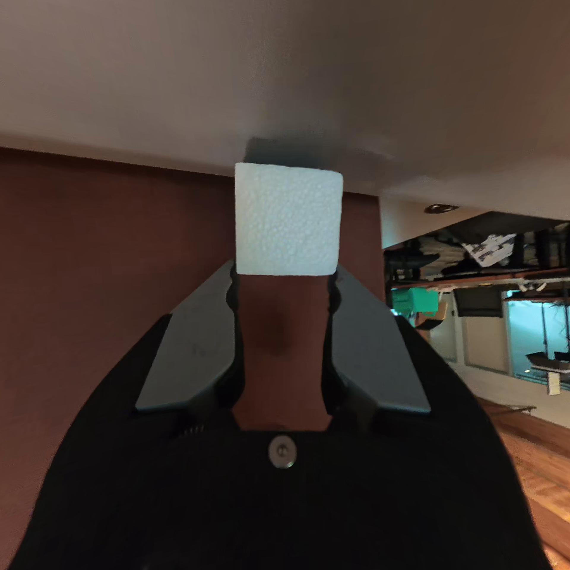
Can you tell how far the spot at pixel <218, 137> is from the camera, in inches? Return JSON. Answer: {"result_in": 4.1}
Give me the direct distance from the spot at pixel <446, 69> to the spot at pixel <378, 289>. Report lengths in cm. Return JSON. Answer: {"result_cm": 14.2}
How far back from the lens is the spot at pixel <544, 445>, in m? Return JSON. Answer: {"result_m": 4.356}
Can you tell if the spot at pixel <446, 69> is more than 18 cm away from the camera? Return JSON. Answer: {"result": false}
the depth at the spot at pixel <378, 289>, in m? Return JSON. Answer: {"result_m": 0.194}
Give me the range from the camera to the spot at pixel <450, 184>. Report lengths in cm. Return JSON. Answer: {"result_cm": 14.3}
